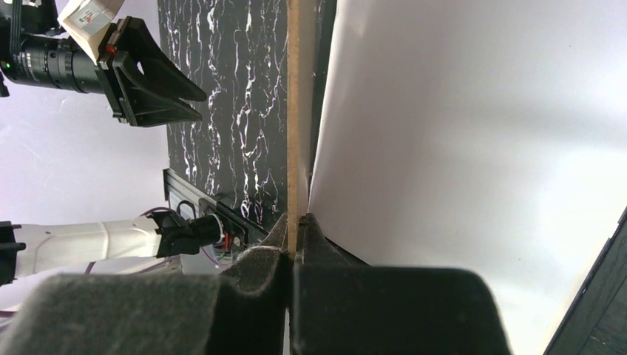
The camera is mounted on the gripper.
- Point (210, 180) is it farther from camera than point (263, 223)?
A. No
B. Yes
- B
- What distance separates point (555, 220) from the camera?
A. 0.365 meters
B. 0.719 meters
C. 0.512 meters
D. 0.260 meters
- D
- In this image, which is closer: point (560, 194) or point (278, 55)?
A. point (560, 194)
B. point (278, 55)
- A
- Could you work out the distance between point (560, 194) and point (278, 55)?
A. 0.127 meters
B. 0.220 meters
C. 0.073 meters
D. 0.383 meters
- D
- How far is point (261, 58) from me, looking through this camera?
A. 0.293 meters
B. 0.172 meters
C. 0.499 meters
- C
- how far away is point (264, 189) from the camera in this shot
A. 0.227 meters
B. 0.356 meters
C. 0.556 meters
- C
